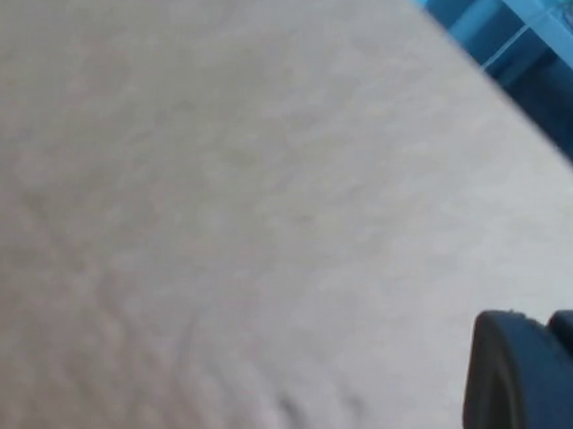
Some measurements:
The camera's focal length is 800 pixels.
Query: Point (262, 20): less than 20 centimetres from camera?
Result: Nope.
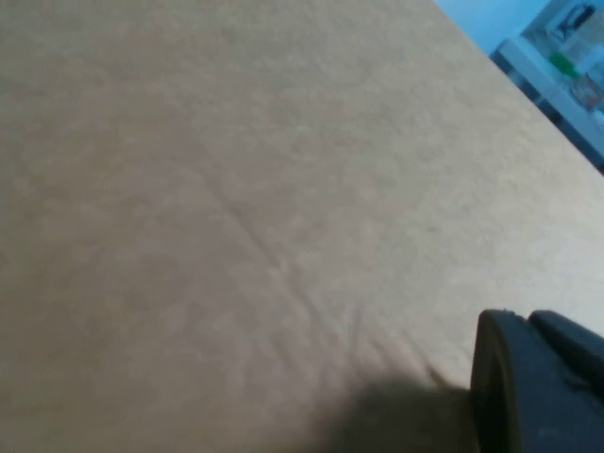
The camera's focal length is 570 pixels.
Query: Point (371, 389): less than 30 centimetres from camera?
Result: Yep.
